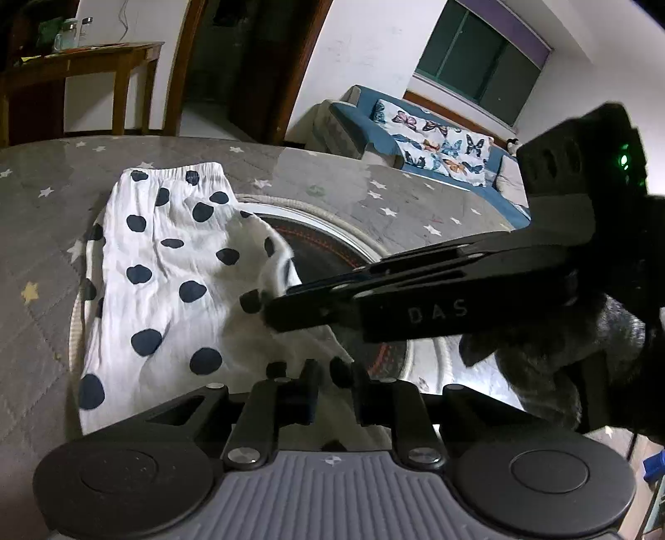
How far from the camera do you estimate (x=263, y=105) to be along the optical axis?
2.01 m

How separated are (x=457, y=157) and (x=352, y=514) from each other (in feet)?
8.27

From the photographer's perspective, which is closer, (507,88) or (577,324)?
(577,324)

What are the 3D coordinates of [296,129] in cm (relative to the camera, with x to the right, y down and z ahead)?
(-27.0, -114.7, 197.1)

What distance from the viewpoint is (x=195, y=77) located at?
2.58m

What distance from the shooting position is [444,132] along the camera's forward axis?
2000 millimetres

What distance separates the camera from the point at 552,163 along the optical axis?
0.11 m

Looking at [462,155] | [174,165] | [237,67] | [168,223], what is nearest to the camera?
[168,223]

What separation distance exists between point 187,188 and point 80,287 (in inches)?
5.91

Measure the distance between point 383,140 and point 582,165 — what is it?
146.1 cm

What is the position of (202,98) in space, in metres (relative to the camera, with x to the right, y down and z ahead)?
(-1.486, -2.158, 2.733)

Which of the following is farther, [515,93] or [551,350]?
[515,93]

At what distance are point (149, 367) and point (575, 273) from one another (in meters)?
0.22

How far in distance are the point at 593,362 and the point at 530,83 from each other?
13.445 ft

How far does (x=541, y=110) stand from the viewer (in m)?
2.52

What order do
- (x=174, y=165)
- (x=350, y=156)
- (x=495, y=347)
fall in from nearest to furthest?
(x=495, y=347)
(x=174, y=165)
(x=350, y=156)

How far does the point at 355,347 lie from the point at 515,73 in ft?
12.81

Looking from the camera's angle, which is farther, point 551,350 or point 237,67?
point 237,67

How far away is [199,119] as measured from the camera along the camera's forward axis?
7.495 feet

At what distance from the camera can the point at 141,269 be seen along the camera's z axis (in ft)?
0.67

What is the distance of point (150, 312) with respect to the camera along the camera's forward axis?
7.34 inches

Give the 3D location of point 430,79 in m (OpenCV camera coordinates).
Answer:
(0.923, -2.053, 2.383)

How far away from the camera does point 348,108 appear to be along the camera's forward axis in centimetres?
165.3
